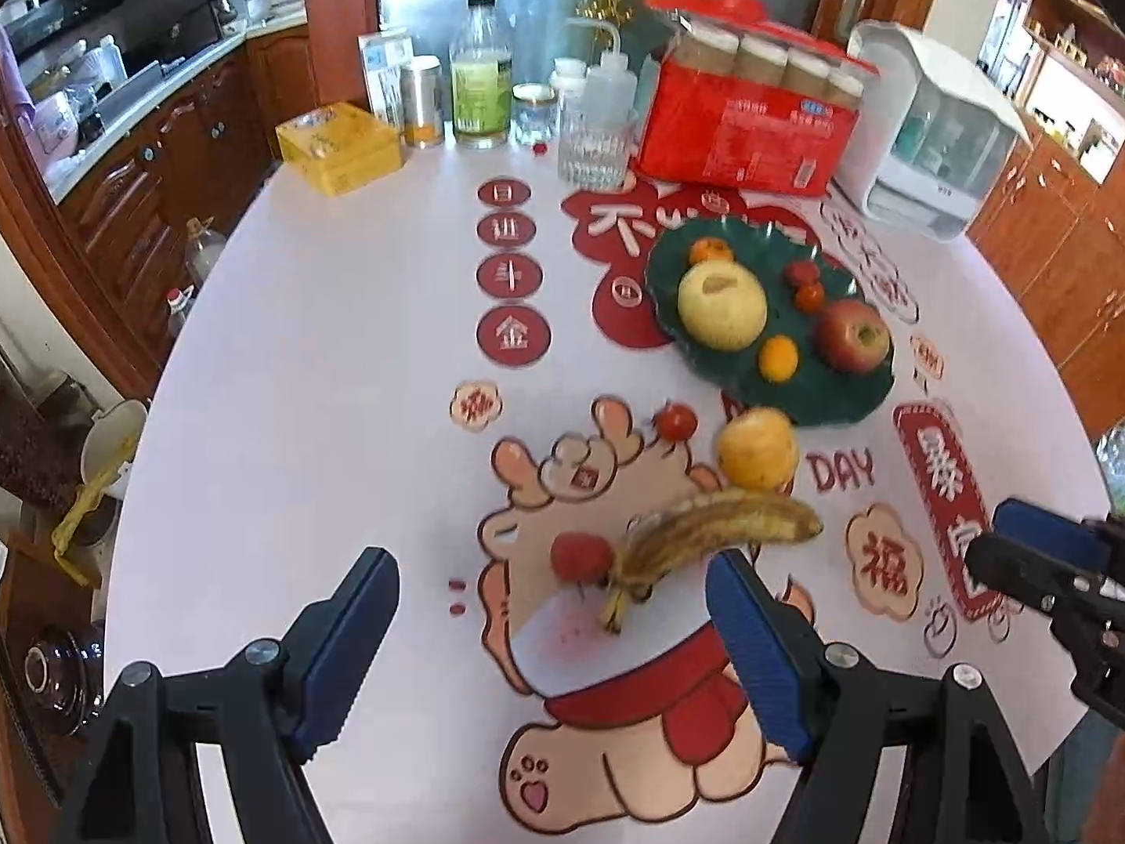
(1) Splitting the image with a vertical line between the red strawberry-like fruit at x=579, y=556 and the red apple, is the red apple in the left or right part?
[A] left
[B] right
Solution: B
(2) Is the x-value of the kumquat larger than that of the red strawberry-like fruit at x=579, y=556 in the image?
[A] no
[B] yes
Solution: B
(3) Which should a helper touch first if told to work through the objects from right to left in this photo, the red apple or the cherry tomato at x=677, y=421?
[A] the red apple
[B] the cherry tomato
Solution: A
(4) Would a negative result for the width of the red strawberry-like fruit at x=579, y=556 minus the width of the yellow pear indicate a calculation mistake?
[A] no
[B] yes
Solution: A
